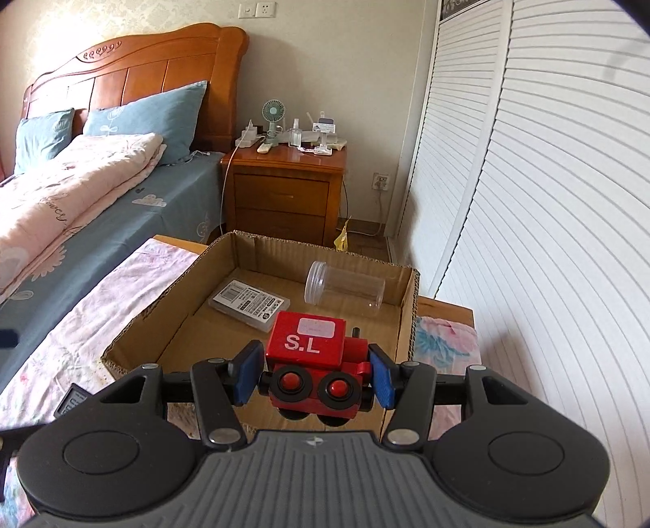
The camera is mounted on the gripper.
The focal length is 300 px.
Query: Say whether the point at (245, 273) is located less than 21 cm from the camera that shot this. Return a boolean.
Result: false
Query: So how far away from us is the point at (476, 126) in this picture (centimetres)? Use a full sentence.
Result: Looking through the camera, the point at (476, 126) is about 62.5 cm away.
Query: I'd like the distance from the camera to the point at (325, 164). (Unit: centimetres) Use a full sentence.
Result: The point at (325, 164) lies at roughly 106.1 cm from the camera.
